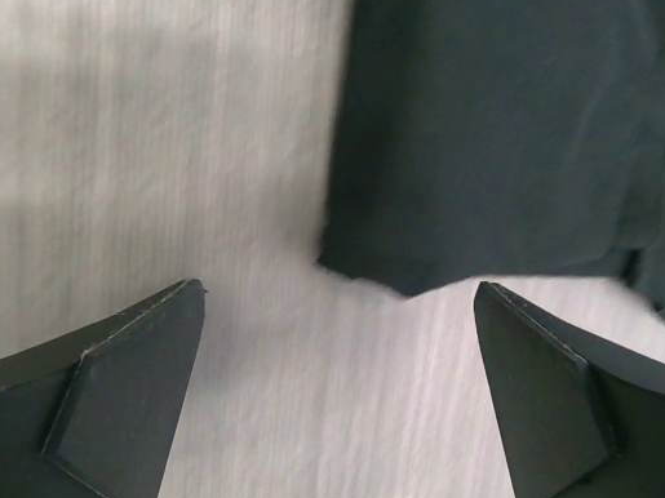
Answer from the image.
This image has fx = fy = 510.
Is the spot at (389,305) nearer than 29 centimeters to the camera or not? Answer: yep
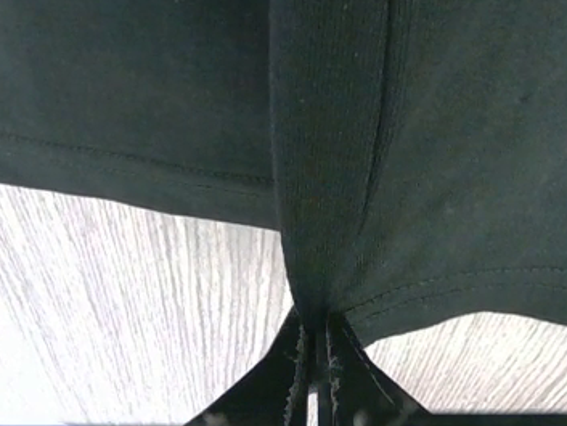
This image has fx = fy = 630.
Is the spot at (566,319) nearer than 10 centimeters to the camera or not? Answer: nope
